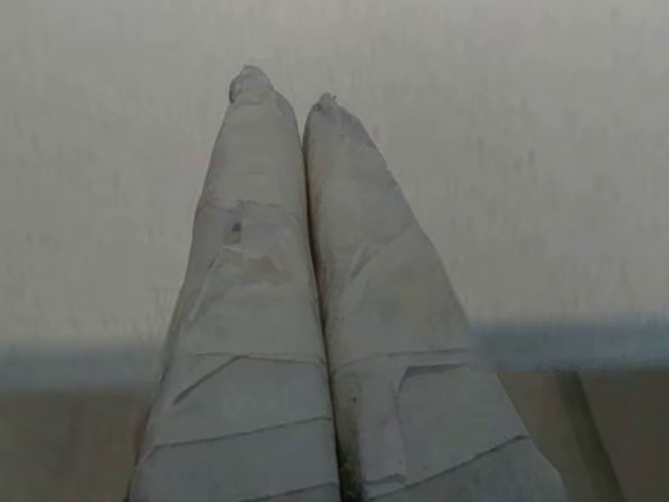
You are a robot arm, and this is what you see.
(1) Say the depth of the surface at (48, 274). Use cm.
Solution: 34.5 cm
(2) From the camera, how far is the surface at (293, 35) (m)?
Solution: 0.461 m
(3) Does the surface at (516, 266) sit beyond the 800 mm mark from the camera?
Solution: No
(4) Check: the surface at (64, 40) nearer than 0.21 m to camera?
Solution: No
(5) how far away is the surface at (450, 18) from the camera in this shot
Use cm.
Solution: 47.6 cm
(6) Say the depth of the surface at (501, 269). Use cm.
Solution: 35.9 cm
